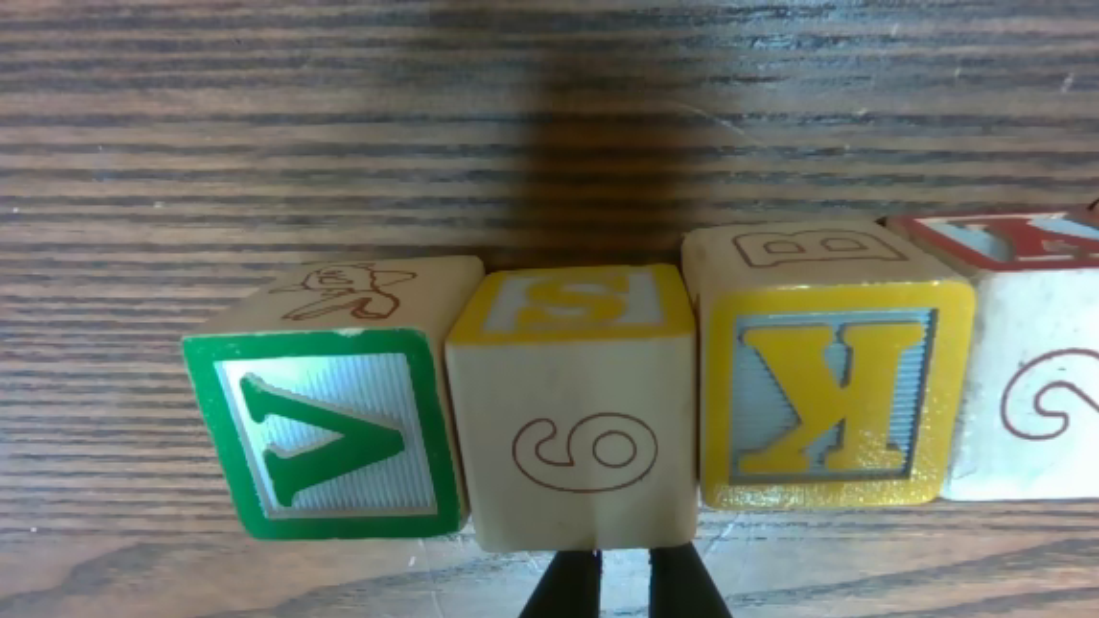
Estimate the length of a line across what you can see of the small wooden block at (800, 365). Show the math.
Actual size ≈ 3.0 cm
Opposite edges: (703, 370), (966, 358)
Size in the image = √((966 - 703)² + (370 - 358)²) = 263 px
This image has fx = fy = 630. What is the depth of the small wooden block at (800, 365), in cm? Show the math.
Distance from the camera = focal length · actual size / size in the image = 630 · 3.0 / 263 = 7.2 cm
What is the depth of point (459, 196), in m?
0.09
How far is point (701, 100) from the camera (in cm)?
8.8
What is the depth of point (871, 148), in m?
0.09
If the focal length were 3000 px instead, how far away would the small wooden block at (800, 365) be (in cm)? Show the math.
Distance from the camera = focal length · actual size / size in the image = 3000 · 3.0 / 263 = 34.2 cm
